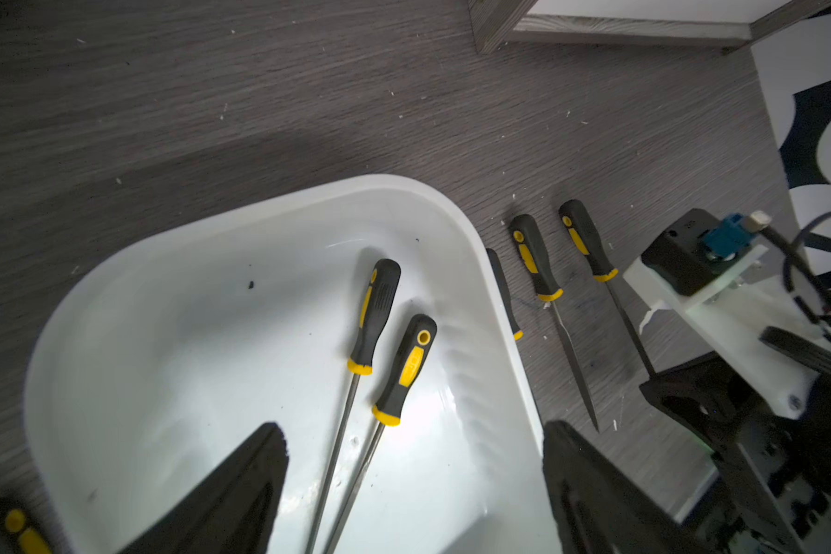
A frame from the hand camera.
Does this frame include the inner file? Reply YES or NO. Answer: YES
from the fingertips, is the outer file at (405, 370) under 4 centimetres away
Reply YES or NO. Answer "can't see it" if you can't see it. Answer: NO
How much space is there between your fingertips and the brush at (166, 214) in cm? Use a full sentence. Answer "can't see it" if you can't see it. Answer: can't see it
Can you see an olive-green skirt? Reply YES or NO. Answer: NO
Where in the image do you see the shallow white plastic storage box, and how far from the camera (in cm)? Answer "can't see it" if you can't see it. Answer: (378, 182), 12.3 centimetres
